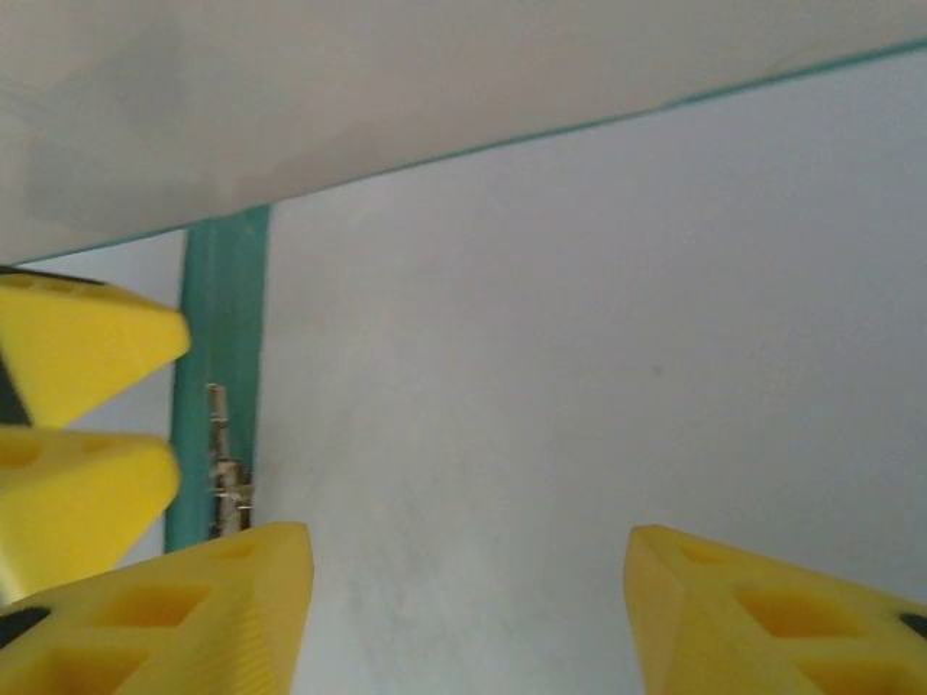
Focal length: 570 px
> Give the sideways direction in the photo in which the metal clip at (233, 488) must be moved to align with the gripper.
right
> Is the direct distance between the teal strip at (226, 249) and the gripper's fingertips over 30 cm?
no
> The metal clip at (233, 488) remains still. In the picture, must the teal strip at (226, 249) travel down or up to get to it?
down
